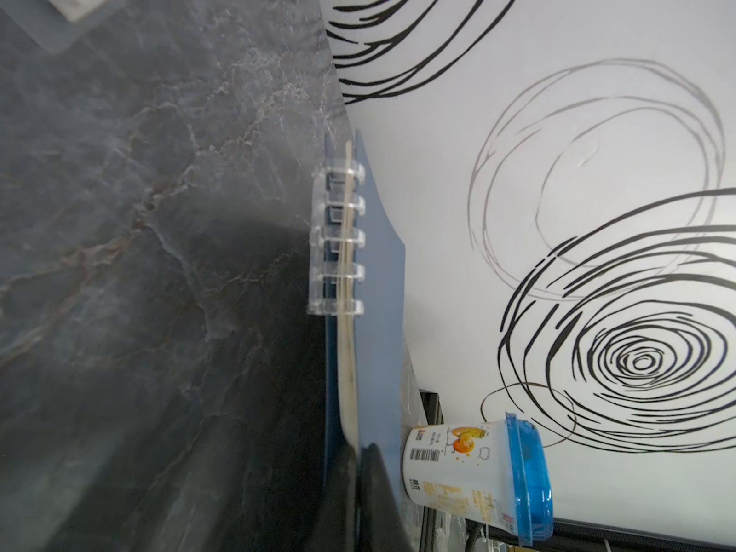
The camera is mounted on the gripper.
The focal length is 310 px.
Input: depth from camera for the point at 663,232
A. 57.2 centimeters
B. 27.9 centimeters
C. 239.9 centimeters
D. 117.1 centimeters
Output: B
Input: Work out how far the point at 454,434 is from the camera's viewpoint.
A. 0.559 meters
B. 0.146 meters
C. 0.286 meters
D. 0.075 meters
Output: C
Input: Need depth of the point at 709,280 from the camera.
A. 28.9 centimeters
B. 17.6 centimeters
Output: A
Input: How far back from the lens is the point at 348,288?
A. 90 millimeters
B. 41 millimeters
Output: A
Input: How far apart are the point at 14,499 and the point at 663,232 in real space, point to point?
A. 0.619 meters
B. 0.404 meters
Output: B
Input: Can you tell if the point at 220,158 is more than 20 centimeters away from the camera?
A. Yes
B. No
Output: B
